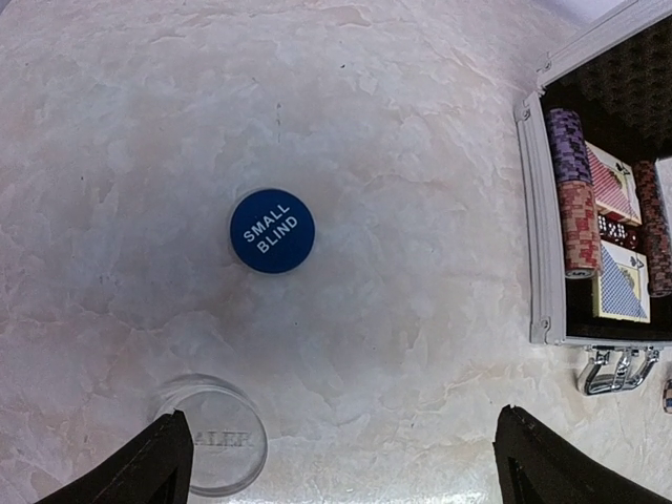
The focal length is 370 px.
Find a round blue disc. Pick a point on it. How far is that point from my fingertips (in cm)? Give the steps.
Where the fingertips would meet: at (341, 435), depth ~ 9.4 cm
Round blue disc: at (271, 221), depth ~ 20.8 cm
Forward = object depth - fingertip depth = 20.8 - 9.4 = 11.4 cm
Right of the fingertips ~ -3.8 cm
Down from the fingertips ~ -6.8 cm
Straight-line distance = sqrt(forward**2 + right**2 + down**2) = sqrt(11.4**2 + (-3.8)**2 + (-6.8)**2) = 13.8 cm
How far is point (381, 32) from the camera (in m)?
0.276
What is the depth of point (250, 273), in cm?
20.1
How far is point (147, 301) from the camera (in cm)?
18.2
